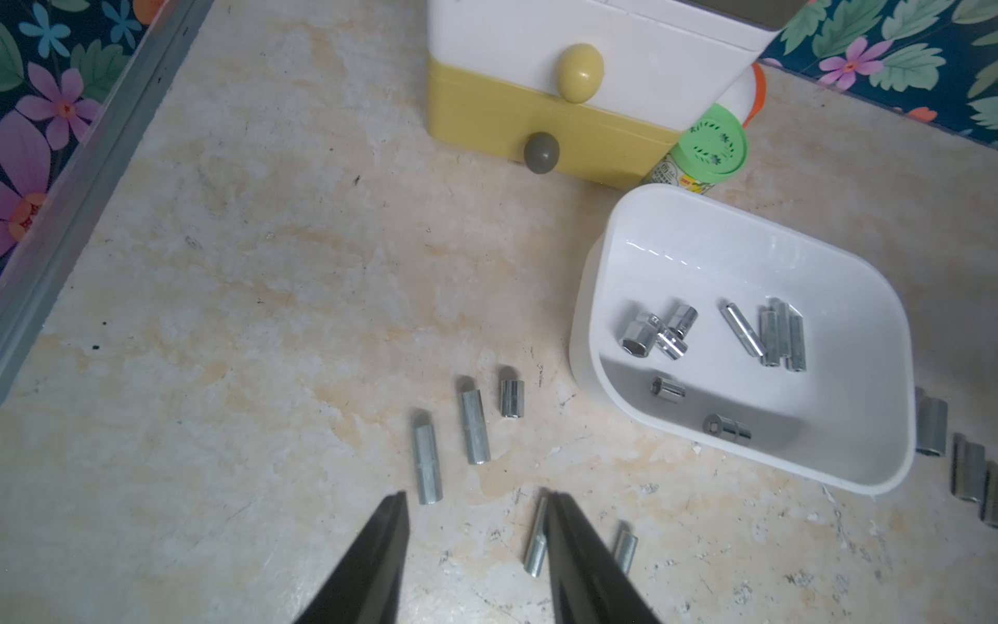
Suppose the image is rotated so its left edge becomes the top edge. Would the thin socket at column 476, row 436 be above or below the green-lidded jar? above
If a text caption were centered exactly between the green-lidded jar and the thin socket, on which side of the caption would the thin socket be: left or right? left
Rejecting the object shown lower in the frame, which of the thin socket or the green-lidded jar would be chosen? the green-lidded jar
